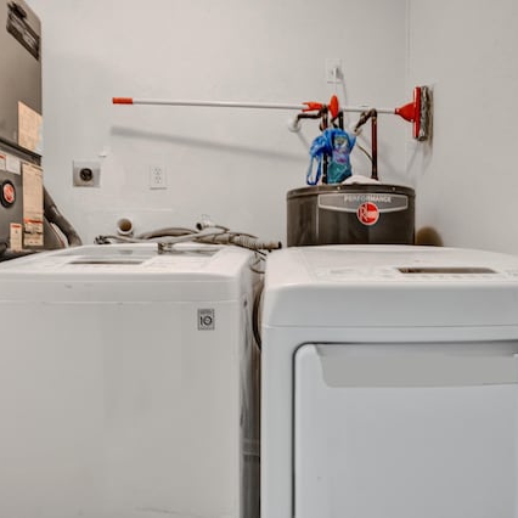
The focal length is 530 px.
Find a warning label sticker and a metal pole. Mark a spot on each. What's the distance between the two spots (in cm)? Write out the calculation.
Warning label sticker: pixel (33, 204), depth ≈ 180.3 cm
Metal pole: pixel (230, 105), depth ≈ 217.4 cm
Difference across the image ≈ 76.7 cm
Depth difference = 217.4 - 180.3 = 37.1 cm
Total distance = √(difference across the image² + depth difference²) = √(76.7² + 37.1²) = 85.2 cm
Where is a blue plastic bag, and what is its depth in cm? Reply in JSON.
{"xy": [336, 155], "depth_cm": 199.3}
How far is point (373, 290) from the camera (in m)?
0.968
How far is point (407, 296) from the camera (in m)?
0.967
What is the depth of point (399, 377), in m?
0.951
